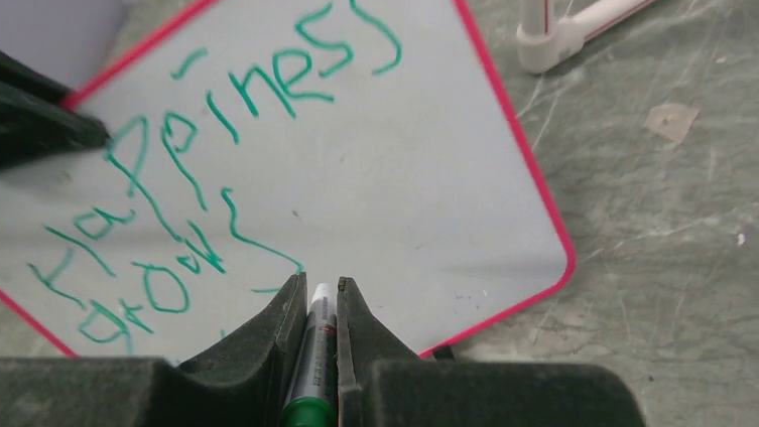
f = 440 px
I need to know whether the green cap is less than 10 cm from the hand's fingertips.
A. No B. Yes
B
